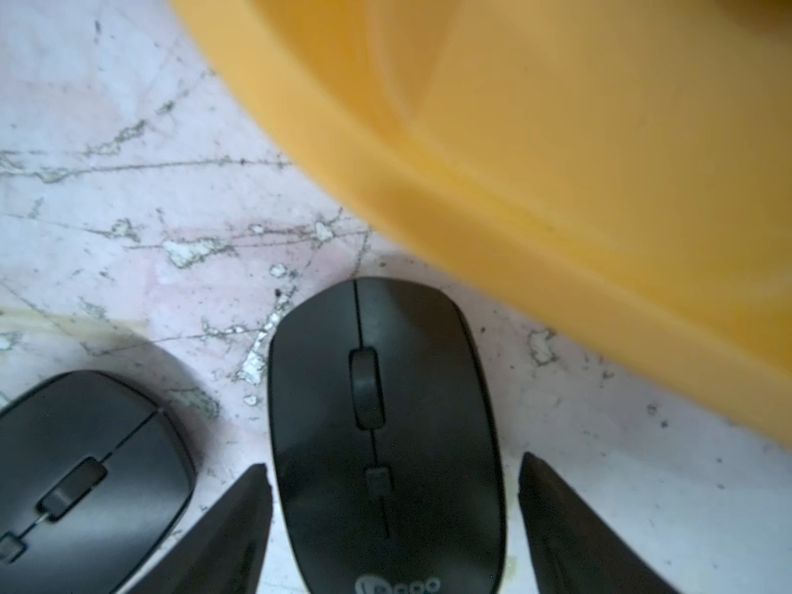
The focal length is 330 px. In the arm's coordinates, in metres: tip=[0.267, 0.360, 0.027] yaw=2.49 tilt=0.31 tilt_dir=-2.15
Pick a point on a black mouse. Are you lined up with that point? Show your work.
Black mouse: pixel (375, 401)
Where the gripper would land: (395, 483)
Offset right in the picture ≈ -0.005 m
Offset up in the picture ≈ 0.026 m
Picture right, in the arm's axes = (cos(yaw), sin(yaw)) = (cos(2.49), sin(2.49)) = (-0.795, 0.606)
Picture up, in the arm's axes = (-sin(yaw), cos(yaw)) = (-0.606, -0.795)
Move = offset right × picture right + offset up × picture up = -0.005 × (-0.795, 0.606) + 0.026 × (-0.606, -0.795) = (-0.012, -0.024) m
Target = tip + move = (0.267, 0.360) + (-0.012, -0.024) = (0.255, 0.336) m
Length of the move = √((-0.012)² + (-0.024)²) = 0.027 m
Lined up (within 0.02 m)? 0.027 ≥ 0.02, so no
